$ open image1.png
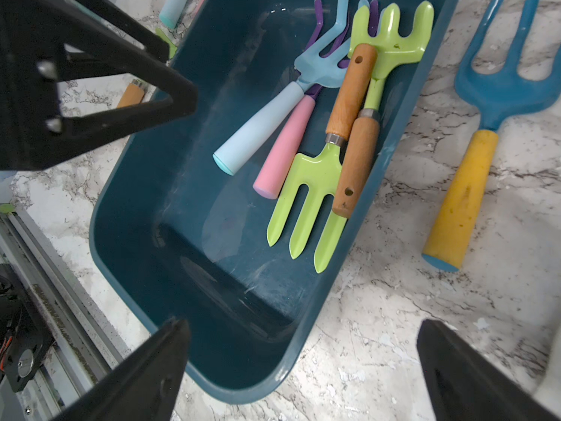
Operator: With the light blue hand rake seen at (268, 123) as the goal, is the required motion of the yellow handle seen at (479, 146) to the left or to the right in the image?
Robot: left
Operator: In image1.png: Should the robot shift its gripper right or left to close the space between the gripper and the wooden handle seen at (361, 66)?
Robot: right
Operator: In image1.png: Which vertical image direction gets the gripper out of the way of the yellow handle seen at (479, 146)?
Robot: down
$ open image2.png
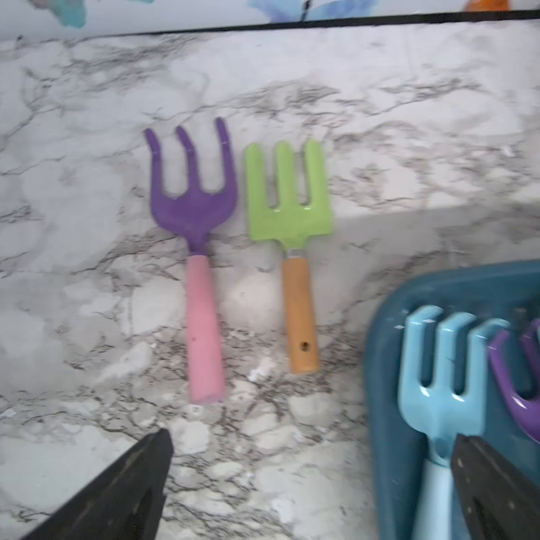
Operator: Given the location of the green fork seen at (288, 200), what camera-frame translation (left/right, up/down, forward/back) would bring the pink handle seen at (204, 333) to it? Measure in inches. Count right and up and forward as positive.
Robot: (2.2, 3.9, 1.8)
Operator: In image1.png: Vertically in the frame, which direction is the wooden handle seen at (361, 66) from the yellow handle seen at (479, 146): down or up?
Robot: up
